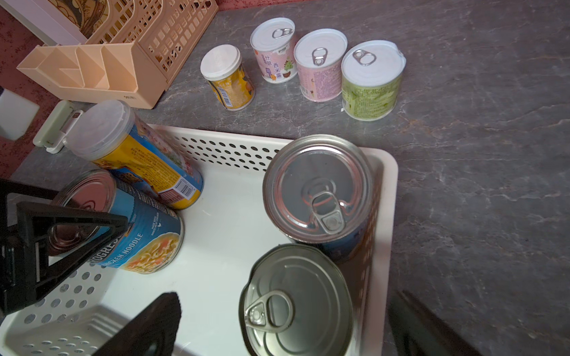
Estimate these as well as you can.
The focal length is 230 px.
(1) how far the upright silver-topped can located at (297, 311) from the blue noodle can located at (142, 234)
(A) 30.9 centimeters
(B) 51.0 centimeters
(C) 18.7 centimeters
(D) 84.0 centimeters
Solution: C
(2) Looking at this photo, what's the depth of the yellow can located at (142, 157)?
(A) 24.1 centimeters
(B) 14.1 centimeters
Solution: A
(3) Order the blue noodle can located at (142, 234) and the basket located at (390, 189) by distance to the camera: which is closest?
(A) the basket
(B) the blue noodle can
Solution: A
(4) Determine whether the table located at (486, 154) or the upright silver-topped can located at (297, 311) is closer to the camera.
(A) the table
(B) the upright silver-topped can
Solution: B
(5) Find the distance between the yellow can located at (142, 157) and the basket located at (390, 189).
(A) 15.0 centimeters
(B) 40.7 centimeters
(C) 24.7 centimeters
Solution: C
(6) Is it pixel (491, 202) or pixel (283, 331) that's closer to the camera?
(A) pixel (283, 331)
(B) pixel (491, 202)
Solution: A
